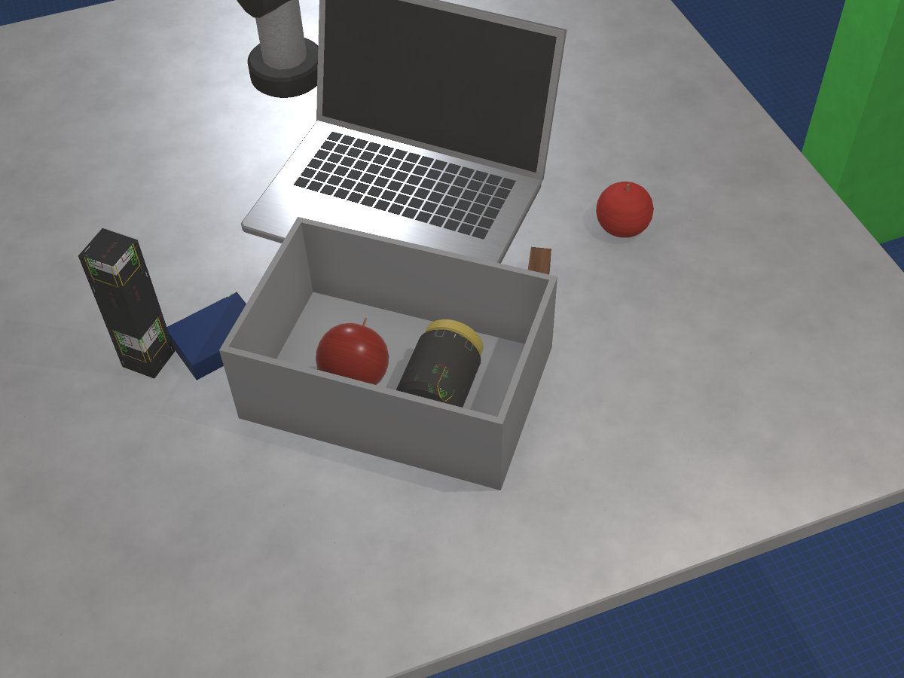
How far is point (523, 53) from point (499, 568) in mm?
626

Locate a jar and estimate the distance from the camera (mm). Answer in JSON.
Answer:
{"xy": [444, 363], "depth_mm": 1195}

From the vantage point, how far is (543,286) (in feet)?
3.989

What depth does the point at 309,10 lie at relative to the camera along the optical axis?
1.719 meters

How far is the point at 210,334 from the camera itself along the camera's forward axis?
1.286 meters

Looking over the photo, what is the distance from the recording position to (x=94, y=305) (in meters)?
1.354

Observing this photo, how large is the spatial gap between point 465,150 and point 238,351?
1.561ft

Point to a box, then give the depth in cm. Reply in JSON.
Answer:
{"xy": [206, 334], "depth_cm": 128.6}

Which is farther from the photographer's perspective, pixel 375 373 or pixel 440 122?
pixel 440 122

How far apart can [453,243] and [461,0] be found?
0.523 meters

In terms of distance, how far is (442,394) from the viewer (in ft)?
3.867

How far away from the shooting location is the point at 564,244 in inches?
55.21

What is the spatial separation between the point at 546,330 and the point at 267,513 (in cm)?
35.1

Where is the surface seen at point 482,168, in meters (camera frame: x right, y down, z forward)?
(0.040, -0.221, 1.474)

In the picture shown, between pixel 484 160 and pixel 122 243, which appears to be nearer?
pixel 122 243

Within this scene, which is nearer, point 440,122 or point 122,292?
point 122,292

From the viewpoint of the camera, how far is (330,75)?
149.6 centimetres

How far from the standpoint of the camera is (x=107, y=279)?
45.75 inches

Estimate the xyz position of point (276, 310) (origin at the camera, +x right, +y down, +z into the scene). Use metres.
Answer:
(-0.194, -0.031, 1.259)
